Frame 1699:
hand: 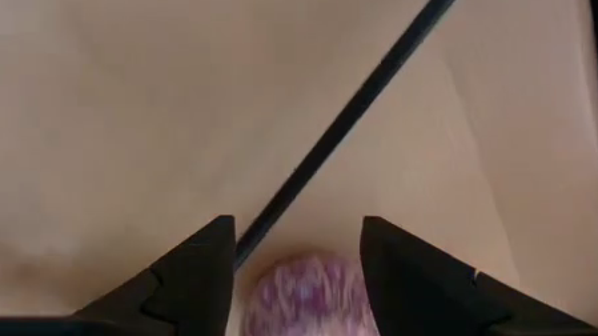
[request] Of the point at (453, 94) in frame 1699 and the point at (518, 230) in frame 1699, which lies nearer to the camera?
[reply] point at (453, 94) in frame 1699
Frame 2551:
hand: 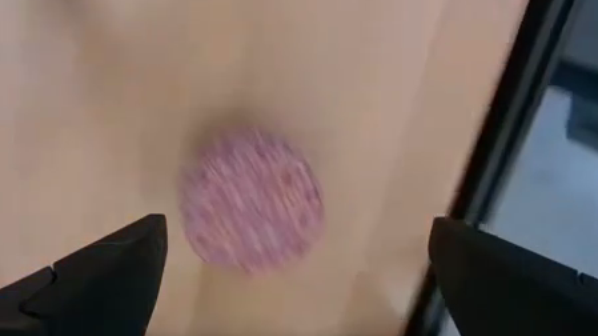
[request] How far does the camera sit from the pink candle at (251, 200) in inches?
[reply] 7.2
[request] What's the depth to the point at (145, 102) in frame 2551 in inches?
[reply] 7.6
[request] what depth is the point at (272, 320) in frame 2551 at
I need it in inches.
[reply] 10.2
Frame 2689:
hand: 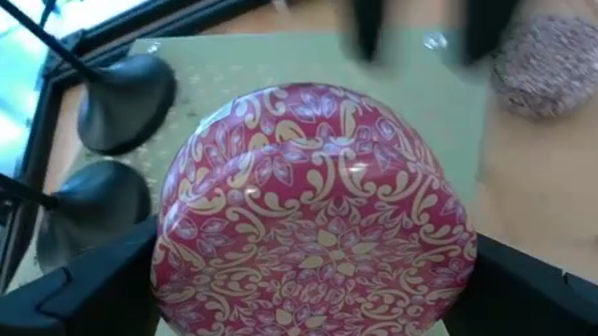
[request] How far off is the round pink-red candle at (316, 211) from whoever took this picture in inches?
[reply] 2.9
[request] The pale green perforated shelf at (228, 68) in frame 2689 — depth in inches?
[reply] 9.2
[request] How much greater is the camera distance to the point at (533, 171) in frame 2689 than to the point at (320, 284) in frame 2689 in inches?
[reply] 8.1
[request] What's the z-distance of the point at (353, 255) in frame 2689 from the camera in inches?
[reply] 3.2
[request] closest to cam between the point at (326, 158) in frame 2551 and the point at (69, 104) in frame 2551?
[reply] point at (69, 104) in frame 2551
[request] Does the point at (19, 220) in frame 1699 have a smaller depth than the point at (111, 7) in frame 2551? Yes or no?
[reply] Yes
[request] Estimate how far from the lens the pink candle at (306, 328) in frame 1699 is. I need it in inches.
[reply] 5.8
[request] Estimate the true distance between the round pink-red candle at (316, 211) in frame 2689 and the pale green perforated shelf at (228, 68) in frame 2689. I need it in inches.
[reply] 6.9
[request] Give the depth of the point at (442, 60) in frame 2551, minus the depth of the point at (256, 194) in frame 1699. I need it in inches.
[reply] 3.0
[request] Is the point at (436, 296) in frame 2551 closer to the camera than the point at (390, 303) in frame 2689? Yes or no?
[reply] No
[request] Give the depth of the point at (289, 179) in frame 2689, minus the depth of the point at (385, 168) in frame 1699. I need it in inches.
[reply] -3.5
